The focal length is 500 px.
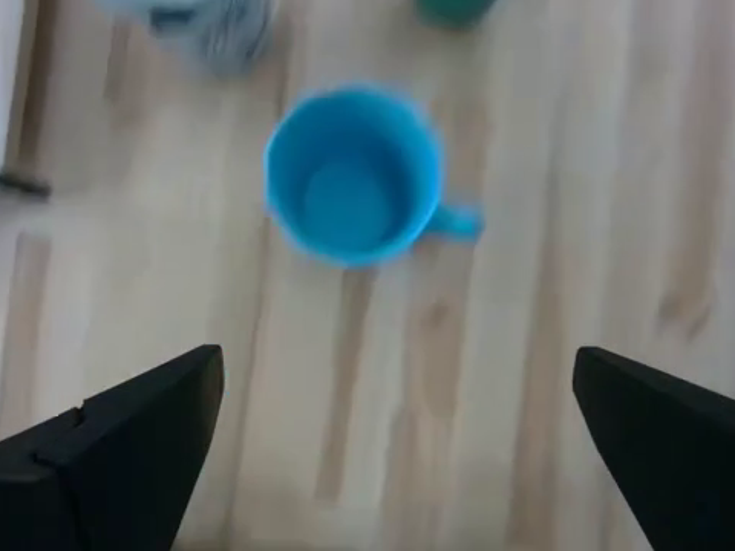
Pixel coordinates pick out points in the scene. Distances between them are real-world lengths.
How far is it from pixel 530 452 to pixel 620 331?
10.5 centimetres

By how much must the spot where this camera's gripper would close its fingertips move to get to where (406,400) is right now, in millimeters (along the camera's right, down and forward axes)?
(19, 65, 229)

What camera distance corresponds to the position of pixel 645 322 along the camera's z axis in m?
0.347

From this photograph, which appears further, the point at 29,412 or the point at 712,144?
the point at 712,144

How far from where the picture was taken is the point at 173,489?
83mm

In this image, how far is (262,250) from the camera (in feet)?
1.093

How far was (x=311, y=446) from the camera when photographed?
13.18 inches

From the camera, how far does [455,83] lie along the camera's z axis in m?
0.341

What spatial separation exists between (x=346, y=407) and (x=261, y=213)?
14.4 centimetres

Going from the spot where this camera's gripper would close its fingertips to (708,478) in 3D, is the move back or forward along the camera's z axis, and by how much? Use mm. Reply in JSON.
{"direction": "back", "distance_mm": 37}

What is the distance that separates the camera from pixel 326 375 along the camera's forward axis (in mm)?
335

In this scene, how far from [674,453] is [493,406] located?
0.894 feet

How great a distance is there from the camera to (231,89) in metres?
0.333

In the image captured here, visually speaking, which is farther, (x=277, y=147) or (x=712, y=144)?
(x=712, y=144)

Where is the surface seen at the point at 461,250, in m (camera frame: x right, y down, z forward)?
(0.064, -0.017, 0.341)

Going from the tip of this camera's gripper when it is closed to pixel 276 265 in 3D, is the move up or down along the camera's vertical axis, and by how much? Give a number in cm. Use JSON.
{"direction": "up", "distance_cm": 2.7}

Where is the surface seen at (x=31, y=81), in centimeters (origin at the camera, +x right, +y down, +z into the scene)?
(-22.5, -12.9, 32.4)

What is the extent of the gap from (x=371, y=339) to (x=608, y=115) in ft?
0.742

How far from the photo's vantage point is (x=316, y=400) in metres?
0.335

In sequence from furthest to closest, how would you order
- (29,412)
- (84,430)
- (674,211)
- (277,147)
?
(674,211), (29,412), (277,147), (84,430)

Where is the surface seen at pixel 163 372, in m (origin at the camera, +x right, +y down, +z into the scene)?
(-0.037, 0.018, 0.088)

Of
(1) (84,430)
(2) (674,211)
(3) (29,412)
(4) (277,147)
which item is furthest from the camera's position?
(2) (674,211)

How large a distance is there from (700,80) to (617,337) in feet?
0.622

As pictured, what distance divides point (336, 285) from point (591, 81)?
0.227 meters

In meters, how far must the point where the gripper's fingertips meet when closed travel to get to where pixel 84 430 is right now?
0.064

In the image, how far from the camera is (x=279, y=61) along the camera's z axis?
0.335m

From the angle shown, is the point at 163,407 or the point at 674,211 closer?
the point at 163,407
